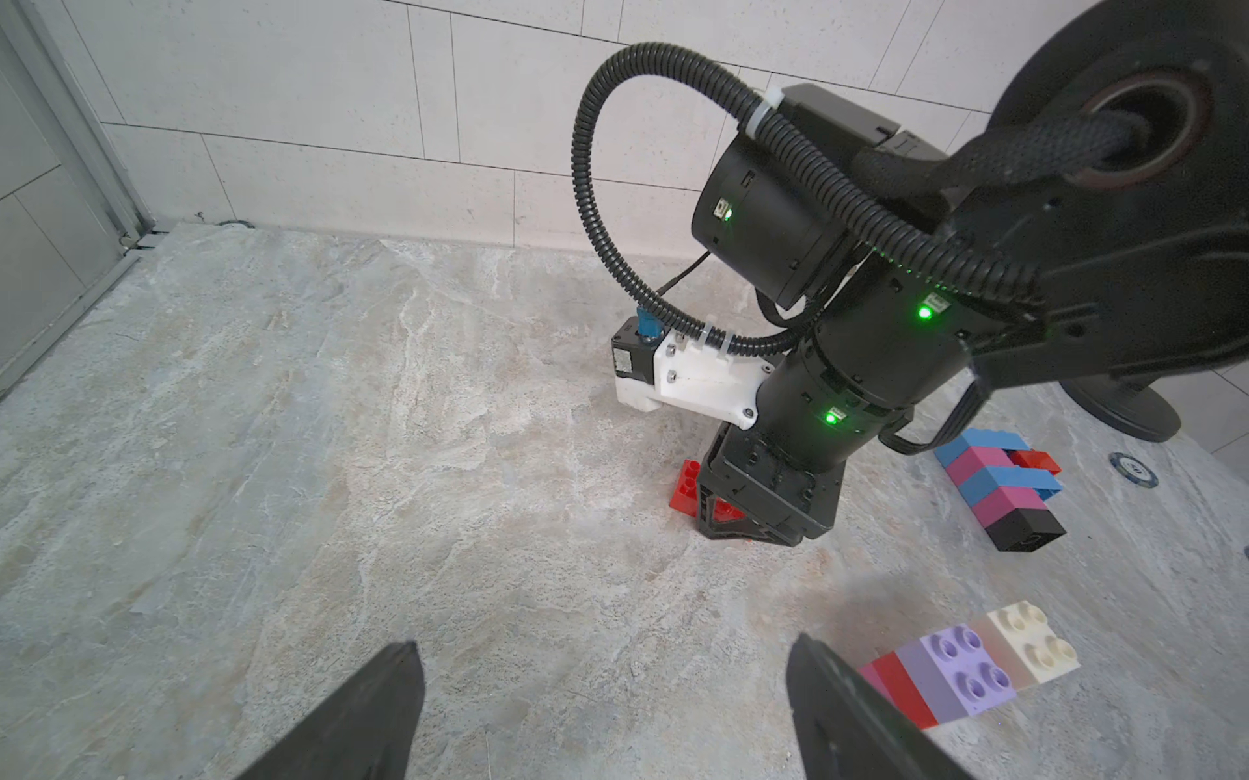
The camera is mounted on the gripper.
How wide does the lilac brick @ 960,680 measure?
Maybe 3.7 centimeters.

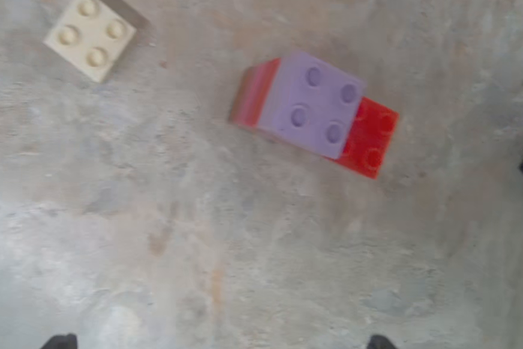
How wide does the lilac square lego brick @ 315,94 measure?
Maybe 3.7 centimeters.

